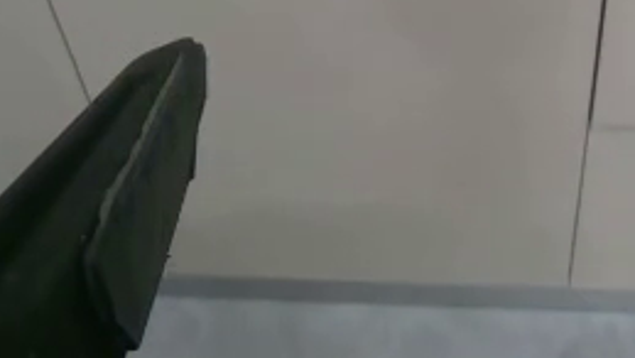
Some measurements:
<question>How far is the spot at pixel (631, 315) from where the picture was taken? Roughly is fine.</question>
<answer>About 78 cm.</answer>
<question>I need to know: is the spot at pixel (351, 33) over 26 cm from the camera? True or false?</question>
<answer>true</answer>
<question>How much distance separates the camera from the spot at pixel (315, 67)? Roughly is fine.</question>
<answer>57 cm or so.</answer>
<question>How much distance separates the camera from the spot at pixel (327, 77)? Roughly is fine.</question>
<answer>Roughly 57 cm from the viewpoint.</answer>
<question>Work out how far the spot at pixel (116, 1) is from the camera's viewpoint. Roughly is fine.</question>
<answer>56 cm.</answer>
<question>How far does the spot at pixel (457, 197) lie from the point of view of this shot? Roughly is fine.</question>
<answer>Roughly 64 cm from the viewpoint.</answer>
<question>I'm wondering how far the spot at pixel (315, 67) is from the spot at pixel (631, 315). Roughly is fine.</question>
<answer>They're about 44 cm apart.</answer>
